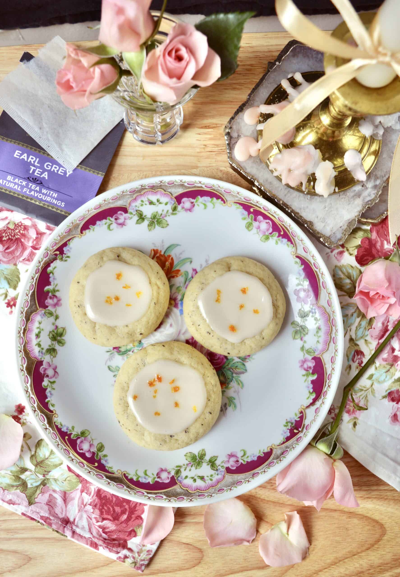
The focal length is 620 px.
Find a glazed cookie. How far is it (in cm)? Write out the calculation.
Position in the image: (167, 396)
Edge pixels: (133, 440), (199, 353)
Span in the image = sqrt((199 - 133)^2 + (440 - 353)^2) = 109 px
Real span ≈ 6.6 cm
Distance from the camera = focal length * real span / span in the image = 620 * 6.6 / 109 = 37.5 cm
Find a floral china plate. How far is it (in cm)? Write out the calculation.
Position in the image: (247, 383)
Edge pixels: (162, 178), (199, 504)
Span in the image = sqrt((199 - 162)^2 + (504 - 178)^2) = 328 px
Real span ≈ 20.6 cm
Distance from the camera = focal length * real span / span in the image = 620 * 20.6 / 328 = 38.9 cm
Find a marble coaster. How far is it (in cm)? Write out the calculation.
Position in the image: (295, 201)
Edge pixels: (259, 80), (349, 232)
Span in the image = sqrt((349 - 259)^2 + (232 - 80)^2) = 177 px
Real span ≈ 11.0 cm
Distance from the camera = focal length * real span / span in the image = 620 * 11.0 / 177 = 38.5 cm
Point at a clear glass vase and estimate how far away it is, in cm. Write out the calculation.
Position in the image: (145, 111)
Edge pixels: (148, 143), (155, 12)
Span in the image = sqrt((155 - 148)^2 + (143 - 12)^2) = 131 px
Real span ≈ 8.0 cm
Distance from the camera = focal length * real span / span in the image = 620 * 8.0 / 131 = 37.9 cm
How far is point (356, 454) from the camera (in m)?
0.392
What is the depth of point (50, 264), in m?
0.387
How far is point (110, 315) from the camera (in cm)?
37.7
